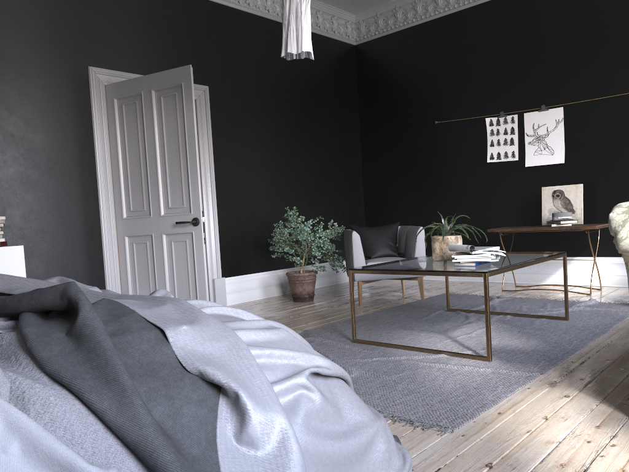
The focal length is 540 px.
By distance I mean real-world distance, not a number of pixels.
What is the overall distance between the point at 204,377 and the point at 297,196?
5.97m

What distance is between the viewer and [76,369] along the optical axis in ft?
4.22

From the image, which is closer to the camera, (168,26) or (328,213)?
(168,26)

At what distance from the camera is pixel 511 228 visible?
611cm

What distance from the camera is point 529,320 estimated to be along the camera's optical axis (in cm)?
451

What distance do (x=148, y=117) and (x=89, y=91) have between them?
68cm

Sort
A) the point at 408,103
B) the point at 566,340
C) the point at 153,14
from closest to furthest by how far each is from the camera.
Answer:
1. the point at 566,340
2. the point at 153,14
3. the point at 408,103

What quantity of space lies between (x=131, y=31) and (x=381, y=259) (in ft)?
11.5

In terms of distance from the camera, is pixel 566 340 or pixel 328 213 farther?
pixel 328 213

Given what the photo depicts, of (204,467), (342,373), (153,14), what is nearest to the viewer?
(204,467)

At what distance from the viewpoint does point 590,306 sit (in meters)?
4.96

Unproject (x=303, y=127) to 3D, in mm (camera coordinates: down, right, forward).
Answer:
(-1616, -146, 7375)

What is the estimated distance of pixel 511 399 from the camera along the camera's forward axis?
106 inches

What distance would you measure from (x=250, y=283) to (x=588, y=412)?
15.2 ft

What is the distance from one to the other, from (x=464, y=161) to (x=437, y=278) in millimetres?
1623

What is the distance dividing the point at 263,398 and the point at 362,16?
25.0ft

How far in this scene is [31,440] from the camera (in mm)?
1092

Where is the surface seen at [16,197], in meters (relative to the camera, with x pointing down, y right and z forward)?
(-0.43, -2.59, 4.72)

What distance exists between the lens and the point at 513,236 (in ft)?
21.1

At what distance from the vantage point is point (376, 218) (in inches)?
323

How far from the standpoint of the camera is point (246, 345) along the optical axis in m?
1.54

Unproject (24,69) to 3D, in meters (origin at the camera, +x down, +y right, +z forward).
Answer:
(-1.56, -2.55, 4.79)

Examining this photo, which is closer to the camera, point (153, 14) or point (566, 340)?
point (566, 340)
